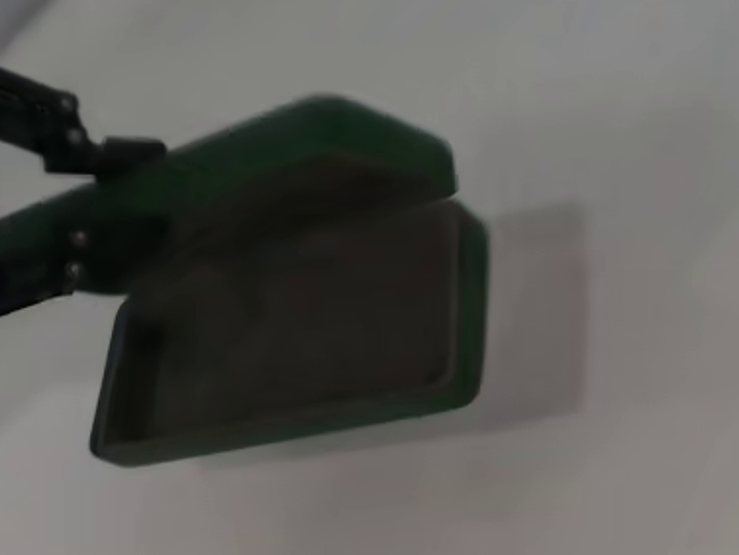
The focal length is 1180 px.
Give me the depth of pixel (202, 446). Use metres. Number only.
0.431
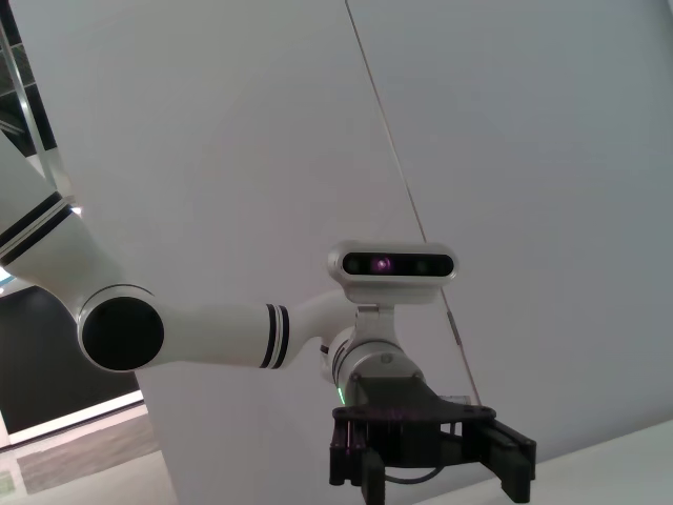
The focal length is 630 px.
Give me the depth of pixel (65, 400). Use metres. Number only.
4.788
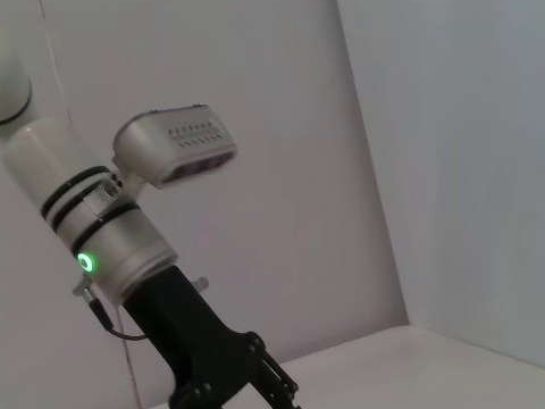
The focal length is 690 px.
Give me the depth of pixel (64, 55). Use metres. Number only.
0.818
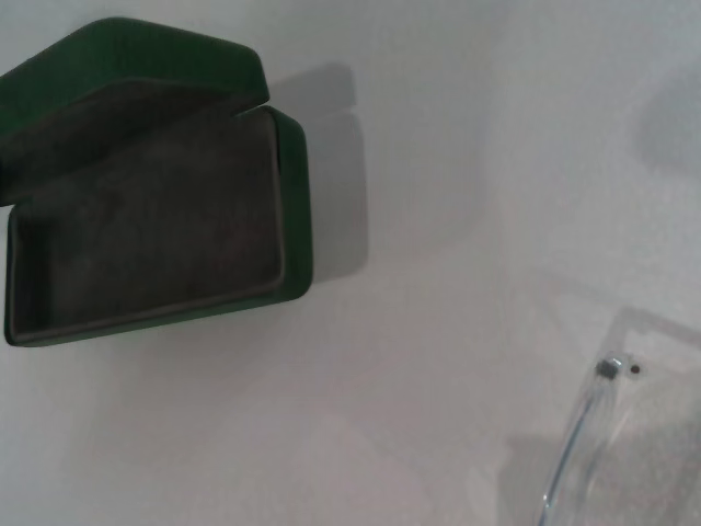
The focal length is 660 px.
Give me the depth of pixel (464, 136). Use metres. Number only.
0.277
